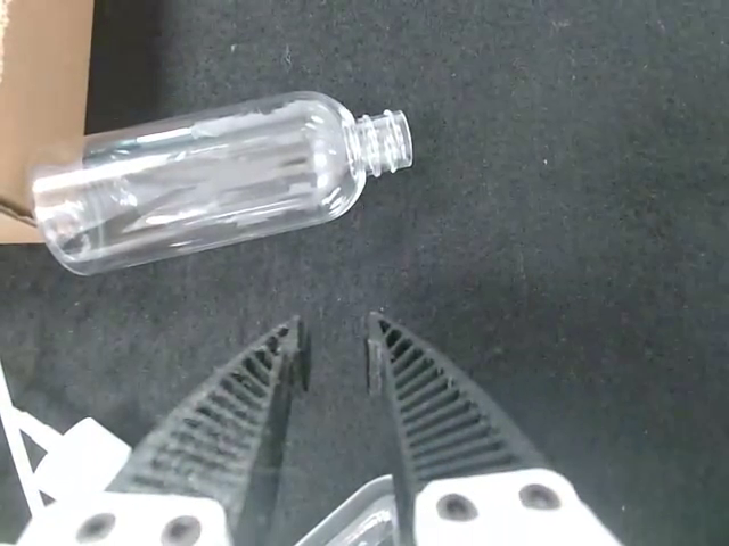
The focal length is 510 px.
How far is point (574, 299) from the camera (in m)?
0.182
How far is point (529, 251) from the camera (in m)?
0.186
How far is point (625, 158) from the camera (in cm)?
19.3
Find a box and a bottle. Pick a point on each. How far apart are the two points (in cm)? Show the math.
Box: pixel (40, 92), depth ~ 16.4 cm
Bottle: pixel (215, 183), depth ~ 15.2 cm
Gap in the image plane ~ 6.6 cm
Depth gap = 16.4 - 15.2 = 1.2 cm
Distance = sqrt(gap in the image plane**2 + depth gap**2) = sqrt(6.6**2 + 1.2**2) = 6.7 cm
